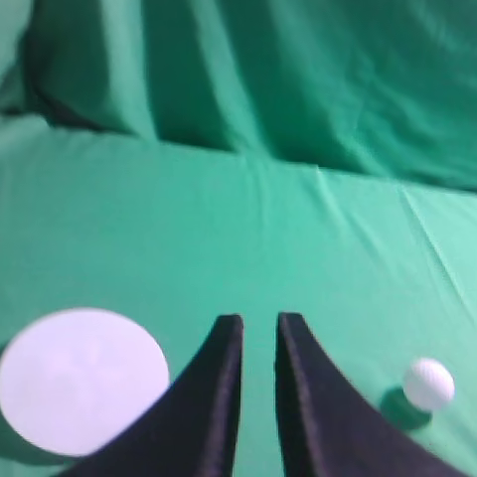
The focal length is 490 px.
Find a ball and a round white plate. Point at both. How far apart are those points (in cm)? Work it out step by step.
Ball: at (429, 383), depth ≈ 38.4 cm
Round white plate: at (80, 379), depth ≈ 35.0 cm
Gap in the image plane ≈ 26.0 cm
Depth gap = 38.4 - 35.0 = 3.4 cm
Straight-line distance = √(gap in the image plane² + depth gap²) = √(26.0² + 3.4²) = 26.2 cm
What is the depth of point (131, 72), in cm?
63.9
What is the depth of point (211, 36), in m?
0.63
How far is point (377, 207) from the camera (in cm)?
66.8
